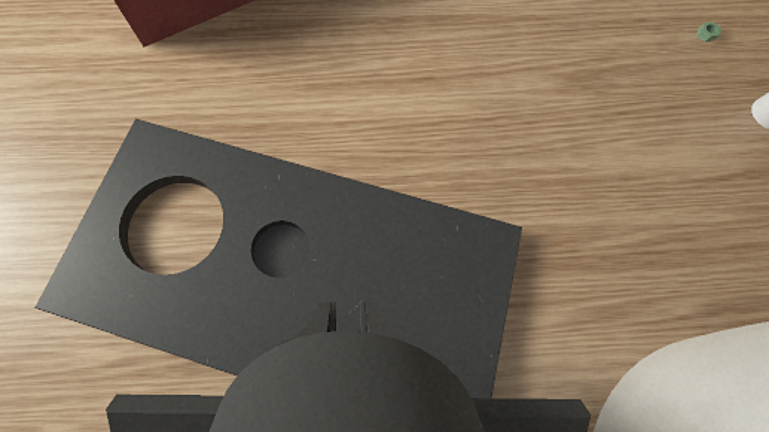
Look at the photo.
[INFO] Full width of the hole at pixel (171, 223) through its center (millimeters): 50 mm
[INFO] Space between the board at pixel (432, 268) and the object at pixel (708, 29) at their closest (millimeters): 169 mm
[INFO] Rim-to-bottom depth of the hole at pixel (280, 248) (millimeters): 7 mm
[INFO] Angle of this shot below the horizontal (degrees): 71°
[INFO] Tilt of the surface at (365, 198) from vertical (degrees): 90°
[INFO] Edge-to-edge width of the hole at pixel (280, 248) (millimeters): 27 mm
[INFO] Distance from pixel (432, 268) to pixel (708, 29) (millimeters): 224 mm
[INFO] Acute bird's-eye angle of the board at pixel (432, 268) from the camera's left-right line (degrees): 15°
